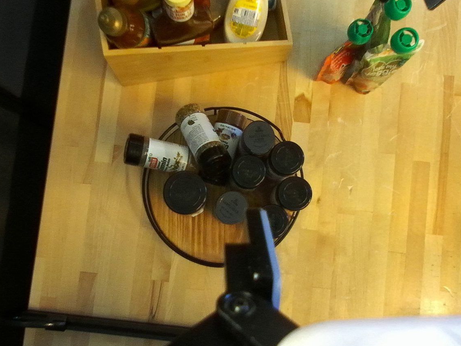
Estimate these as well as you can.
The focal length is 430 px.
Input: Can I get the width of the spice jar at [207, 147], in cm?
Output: Around 4.2 cm, I'd say.
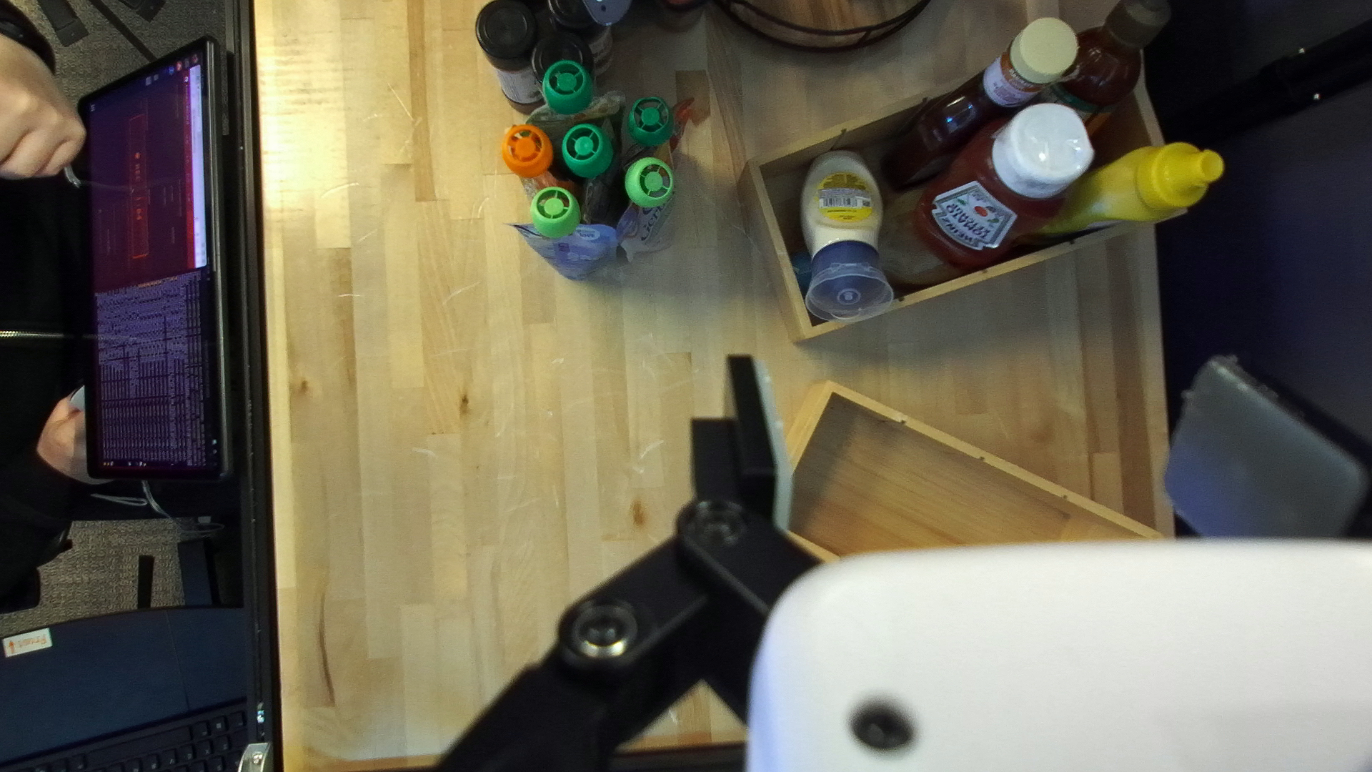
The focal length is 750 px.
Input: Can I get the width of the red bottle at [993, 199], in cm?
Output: Around 7.1 cm, I'd say.
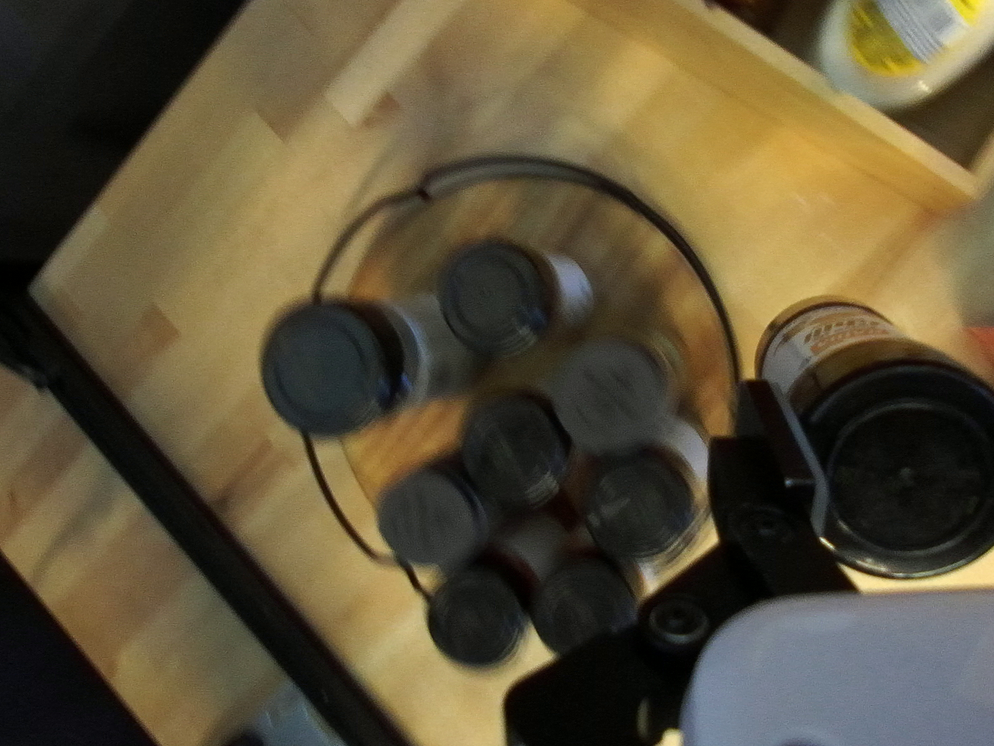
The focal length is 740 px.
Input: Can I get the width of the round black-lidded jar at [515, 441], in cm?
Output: Around 4.3 cm, I'd say.
